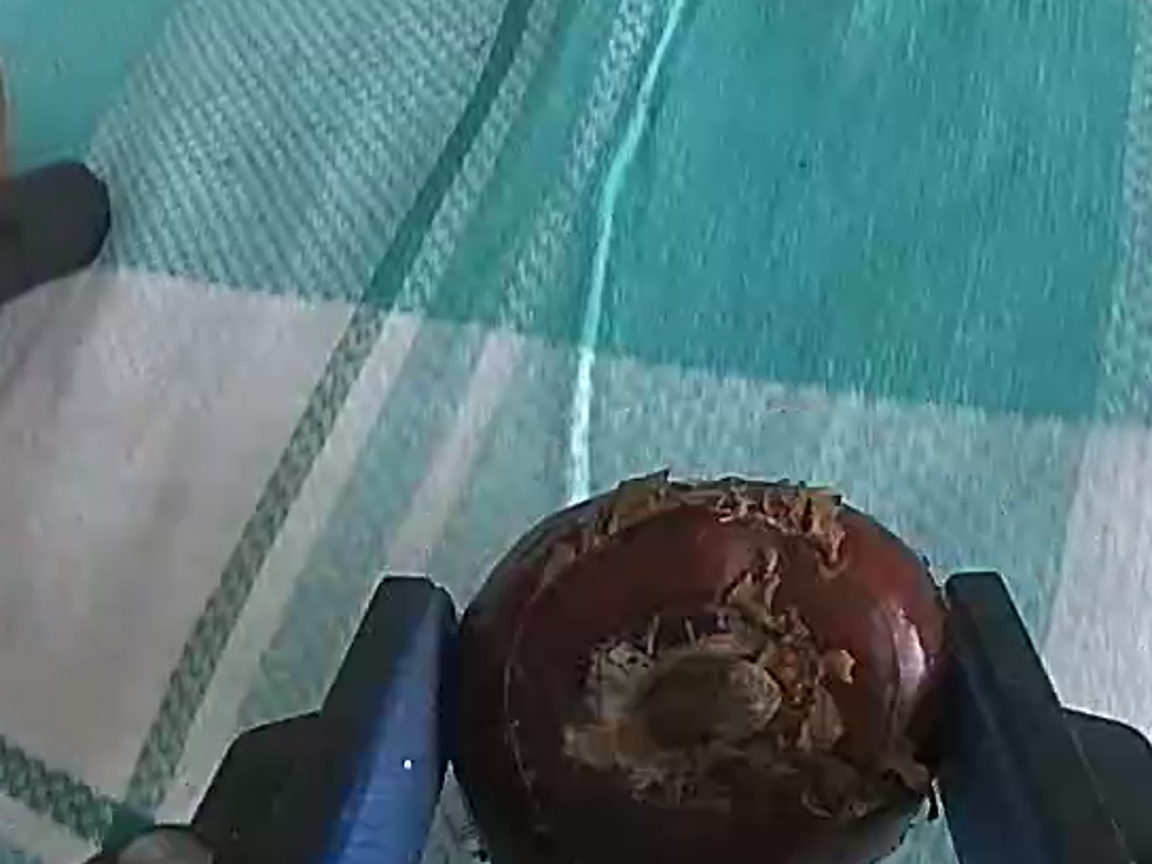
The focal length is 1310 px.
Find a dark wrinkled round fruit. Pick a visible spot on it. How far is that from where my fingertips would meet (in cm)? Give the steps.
Where the fingertips would meet: at (692, 638), depth: about 12.9 cm
Dark wrinkled round fruit: at (691, 697), depth: about 9.7 cm
Ahead = object depth - fingertip depth = 9.7 - 12.9 = -3.2 cm
Right of the fingertips: about 0.0 cm
Down from the fingertips: about -0.4 cm
Total distance = sqrt(ahead^2 + right^2 + down^2) = sqrt((-3.2)^2 + 0.0^2 + (-0.4)^2) = 3.2 cm
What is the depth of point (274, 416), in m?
0.174
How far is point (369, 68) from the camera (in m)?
0.211
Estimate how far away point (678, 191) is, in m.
0.178
